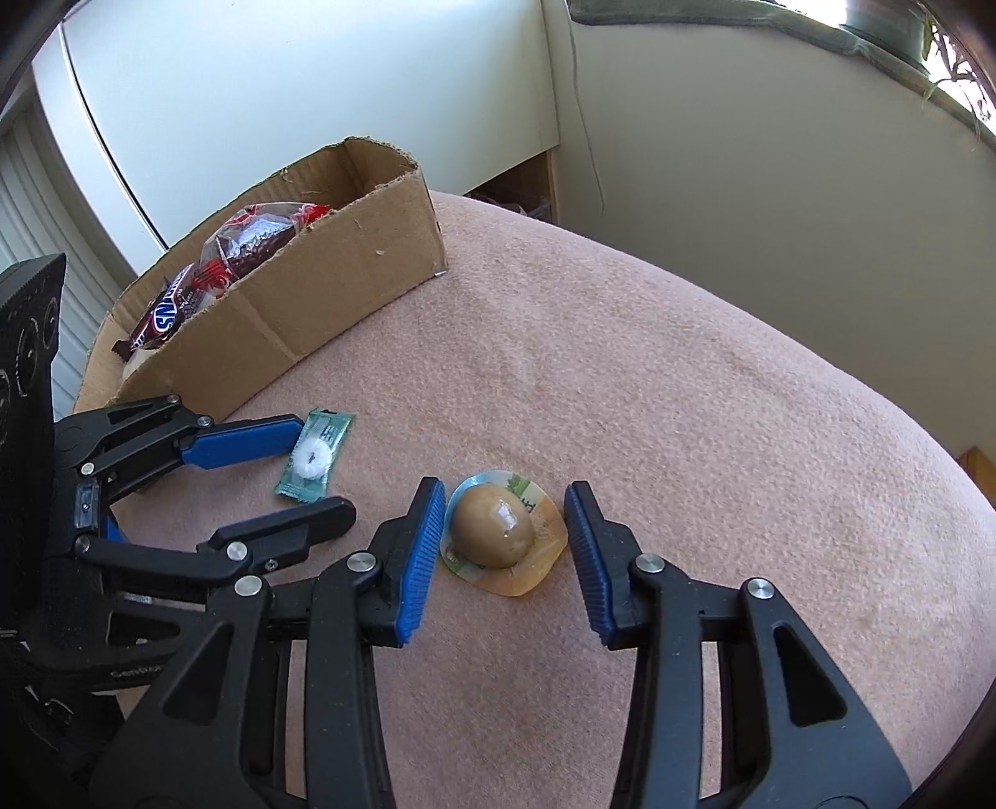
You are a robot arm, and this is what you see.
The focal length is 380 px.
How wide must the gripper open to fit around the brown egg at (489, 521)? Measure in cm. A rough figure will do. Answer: 3 cm
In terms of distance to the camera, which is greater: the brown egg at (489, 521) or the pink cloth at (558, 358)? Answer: The pink cloth
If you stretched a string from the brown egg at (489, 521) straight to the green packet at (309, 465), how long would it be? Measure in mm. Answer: 81 mm
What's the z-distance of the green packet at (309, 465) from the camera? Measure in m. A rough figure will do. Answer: 0.14 m
